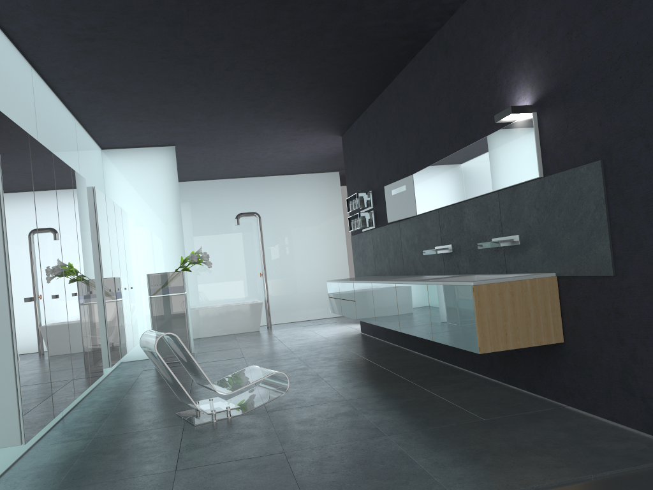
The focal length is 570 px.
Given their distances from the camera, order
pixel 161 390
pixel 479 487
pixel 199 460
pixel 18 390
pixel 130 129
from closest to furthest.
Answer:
pixel 479 487 → pixel 18 390 → pixel 199 460 → pixel 161 390 → pixel 130 129

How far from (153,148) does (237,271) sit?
472 centimetres

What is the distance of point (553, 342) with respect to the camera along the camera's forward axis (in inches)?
177

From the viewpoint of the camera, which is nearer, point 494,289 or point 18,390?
point 18,390

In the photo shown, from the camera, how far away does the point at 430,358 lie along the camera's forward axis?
24.0ft

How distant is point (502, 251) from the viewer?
530cm

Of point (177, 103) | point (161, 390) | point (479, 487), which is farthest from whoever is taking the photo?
point (177, 103)

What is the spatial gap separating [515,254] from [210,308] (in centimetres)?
898

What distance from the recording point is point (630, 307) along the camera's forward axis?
12.4 feet

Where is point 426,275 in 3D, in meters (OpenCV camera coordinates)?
(1.27, 0.23, 7.18)

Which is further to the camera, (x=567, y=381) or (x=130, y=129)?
(x=130, y=129)

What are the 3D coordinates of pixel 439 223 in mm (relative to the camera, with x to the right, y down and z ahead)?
(1334, -397, 6665)

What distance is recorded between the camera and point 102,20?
5225mm

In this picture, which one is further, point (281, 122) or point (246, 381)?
point (281, 122)

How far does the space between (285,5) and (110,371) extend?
20.6 feet

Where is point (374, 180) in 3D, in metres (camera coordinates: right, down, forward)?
(0.76, -1.24, 9.10)

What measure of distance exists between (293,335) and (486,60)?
745 centimetres

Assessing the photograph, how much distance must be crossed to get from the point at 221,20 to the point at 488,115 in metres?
2.72

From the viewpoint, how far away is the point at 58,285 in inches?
191

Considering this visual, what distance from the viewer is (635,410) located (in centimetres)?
382

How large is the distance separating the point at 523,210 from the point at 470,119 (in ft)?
4.28

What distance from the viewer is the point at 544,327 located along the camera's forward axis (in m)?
4.48

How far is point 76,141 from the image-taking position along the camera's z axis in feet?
26.2
